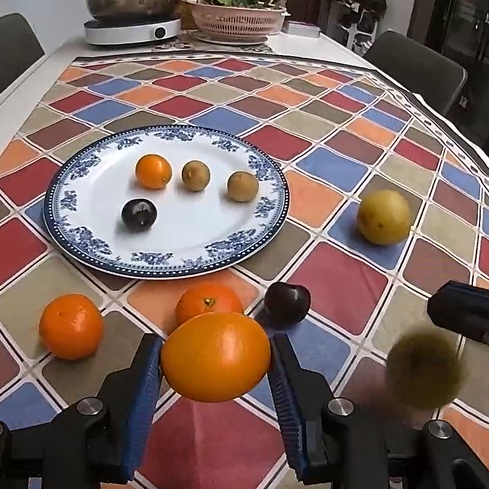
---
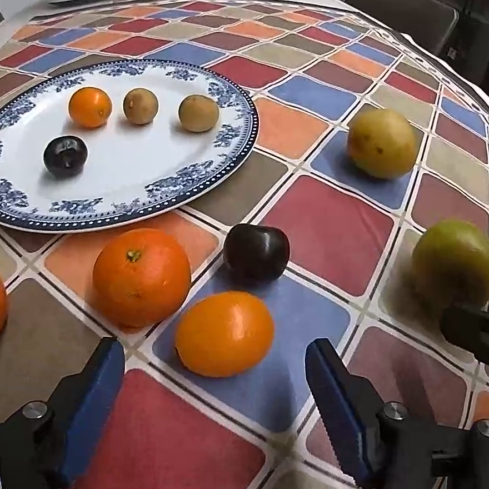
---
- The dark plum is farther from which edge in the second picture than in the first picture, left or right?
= left
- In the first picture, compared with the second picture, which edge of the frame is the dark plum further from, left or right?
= right
